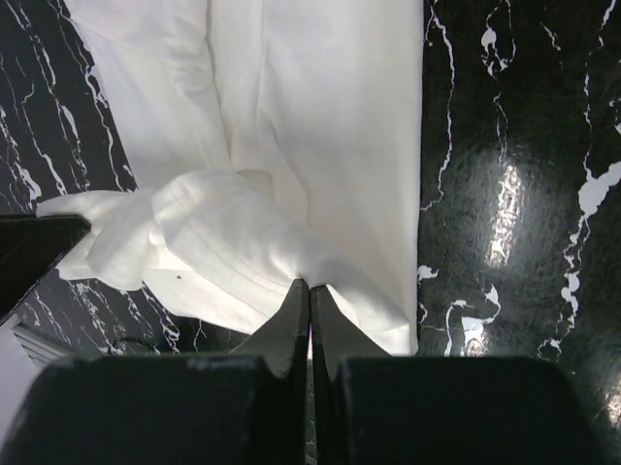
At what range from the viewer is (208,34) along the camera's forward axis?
0.711 feet

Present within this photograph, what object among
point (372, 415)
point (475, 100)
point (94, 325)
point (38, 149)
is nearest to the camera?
point (372, 415)

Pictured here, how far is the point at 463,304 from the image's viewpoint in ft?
0.772

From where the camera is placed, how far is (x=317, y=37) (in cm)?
18.8

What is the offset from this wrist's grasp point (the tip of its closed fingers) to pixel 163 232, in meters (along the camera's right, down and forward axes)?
(-0.070, -0.022, 0.032)

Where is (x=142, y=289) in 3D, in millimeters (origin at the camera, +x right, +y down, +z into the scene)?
(-182, 56, 400)

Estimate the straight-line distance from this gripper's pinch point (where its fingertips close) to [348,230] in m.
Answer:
0.096

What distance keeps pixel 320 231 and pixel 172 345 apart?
0.281 m

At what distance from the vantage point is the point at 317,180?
0.232 meters

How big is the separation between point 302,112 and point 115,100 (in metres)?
0.147

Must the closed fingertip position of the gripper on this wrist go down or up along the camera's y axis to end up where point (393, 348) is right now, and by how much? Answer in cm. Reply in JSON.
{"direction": "down", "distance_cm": 5.6}

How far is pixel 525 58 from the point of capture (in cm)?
16.0

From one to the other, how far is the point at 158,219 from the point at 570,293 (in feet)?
0.712

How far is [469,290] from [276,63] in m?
0.171

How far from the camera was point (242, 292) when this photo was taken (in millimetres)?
170

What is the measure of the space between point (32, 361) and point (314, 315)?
86.3 cm

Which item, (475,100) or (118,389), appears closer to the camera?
(118,389)

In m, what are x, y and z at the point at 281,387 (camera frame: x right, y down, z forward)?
(-0.004, 0.018, 0.046)

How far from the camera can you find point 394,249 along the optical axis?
235mm

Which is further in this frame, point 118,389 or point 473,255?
point 473,255

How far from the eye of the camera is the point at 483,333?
0.239 m

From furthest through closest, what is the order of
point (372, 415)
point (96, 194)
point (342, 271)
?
point (96, 194)
point (342, 271)
point (372, 415)

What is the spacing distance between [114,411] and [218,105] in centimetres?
23.4

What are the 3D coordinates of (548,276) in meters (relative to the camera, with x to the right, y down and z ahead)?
(0.126, 0.021, 0.202)

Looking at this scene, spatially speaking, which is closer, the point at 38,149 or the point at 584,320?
the point at 584,320

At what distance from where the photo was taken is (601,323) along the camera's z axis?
0.665 ft

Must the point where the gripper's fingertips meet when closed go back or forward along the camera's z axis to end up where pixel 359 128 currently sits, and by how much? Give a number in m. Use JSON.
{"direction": "forward", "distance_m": 0.055}
